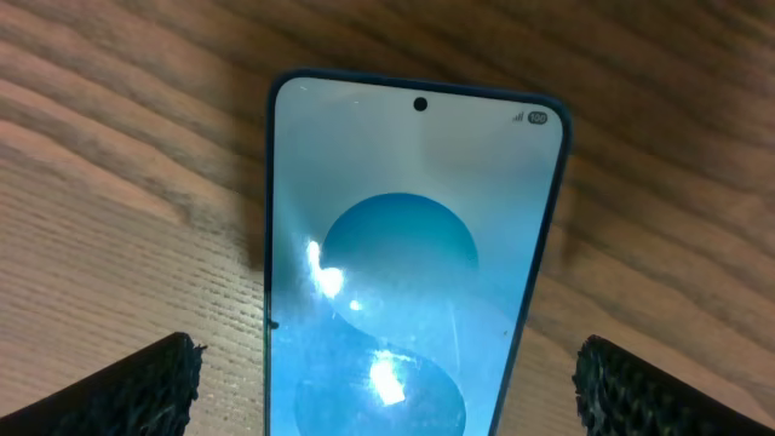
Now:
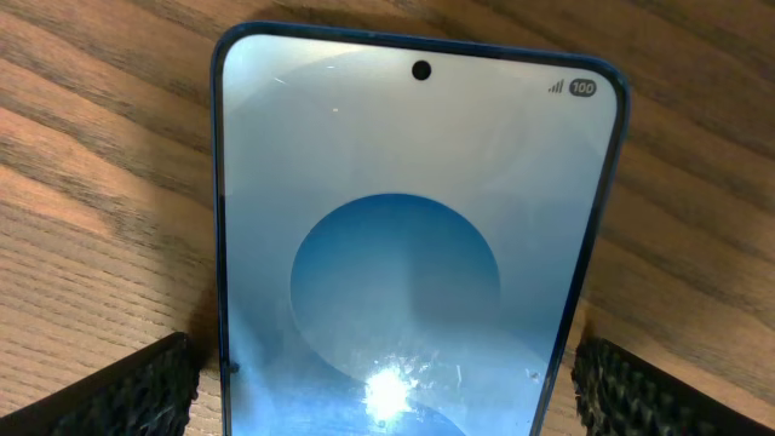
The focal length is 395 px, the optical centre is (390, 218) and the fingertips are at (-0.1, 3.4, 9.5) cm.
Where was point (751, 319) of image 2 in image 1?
[675, 293]
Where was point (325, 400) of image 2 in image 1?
[344, 351]
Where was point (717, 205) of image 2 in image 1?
[643, 204]
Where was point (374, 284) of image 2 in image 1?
[383, 260]
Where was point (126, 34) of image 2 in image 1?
[201, 73]
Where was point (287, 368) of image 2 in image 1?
[316, 326]
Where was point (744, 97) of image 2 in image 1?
[661, 123]
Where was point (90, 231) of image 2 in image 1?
[164, 219]
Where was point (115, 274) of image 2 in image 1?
[182, 253]
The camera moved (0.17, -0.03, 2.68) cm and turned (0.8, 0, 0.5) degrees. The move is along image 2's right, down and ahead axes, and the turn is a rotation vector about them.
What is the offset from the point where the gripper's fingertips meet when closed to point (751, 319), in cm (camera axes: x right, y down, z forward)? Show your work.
Match in image 1: (675, 293)
Lens distortion: small
Without the rotation = (675, 293) rotated by (-0.8, 0, -0.5) degrees = (676, 296)
Shift in x = 676 - 751 = -75 px
Pixels from centre = 676 - 390 = 286 px
Depth = (focal length * move right - pixels from centre * move ahead) / shift = (395 * 0.17 - 286 * 2.68) / (-75) = (67.15 - 766.48) / (-75) = -699.33 / (-75) = 9.3 cm
Right of the camera = (x - centre x) * depth / focal length = (751 - 390) * 9.3 / 395 = 8.5 cm
Down from the camera = (y - centre y) * depth / focal length = (319 - 218) * 9.3 / 395 = 2.4 cm
From the fingertips = (right, down, depth) - fingertips = (8.5, 2.4, 9.3) - (-0.1, 3.4, 9.5) = (8.6, -1.0, -0.2) cm
Would the fingertips close on that exact spot? no
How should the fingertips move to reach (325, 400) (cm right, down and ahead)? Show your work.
Match in image 1: (344, 351)
Lens distortion: small
Without the rotation = (344, 351) rotated by (-0.8, 0, -0.5) degrees = (345, 358)
Shift in y = 358 - 400 = -42 px
Pixels from centre = 358 - 218 = 140 px
Depth = (focal length * move down - pixels from centre * move ahead) / shift = (395 * (-0.03) - 140 * 2.68) / (-42) = (-11.85 - 375.2) / (-42) = -387.05 / (-42) = 9.2 cm
Right of the camera = (x - centre x) * depth / focal length = (325 - 390) * 9.2 / 395 = -1.5 cm
Down from the camera = (y - centre y) * depth / focal length = (400 - 218) * 9.2 / 395 = 4.2 cm
From the fingertips = (right, down, depth) - fingertips = (-1.5, 4.2, 9.2) - (-0.1, 3.4, 9.5) = (-1.4, 0.8, -0.3) cm
Would the fingertips close on that exact spot? yes
